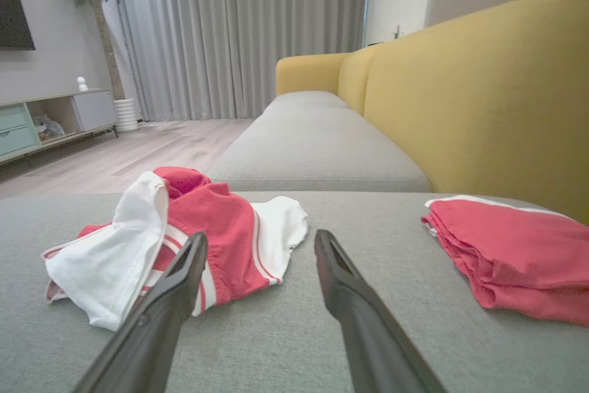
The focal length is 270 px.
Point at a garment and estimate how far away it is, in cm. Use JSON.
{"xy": [105, 268], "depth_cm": 22.1}
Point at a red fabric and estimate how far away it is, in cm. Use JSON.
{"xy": [527, 254], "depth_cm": 21.8}
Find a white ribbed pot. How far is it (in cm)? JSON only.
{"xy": [127, 126], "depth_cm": 310.3}
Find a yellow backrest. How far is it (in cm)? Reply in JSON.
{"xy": [486, 89], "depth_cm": 47.3}
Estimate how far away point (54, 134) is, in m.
2.300
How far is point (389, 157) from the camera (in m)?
0.676
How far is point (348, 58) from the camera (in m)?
2.081
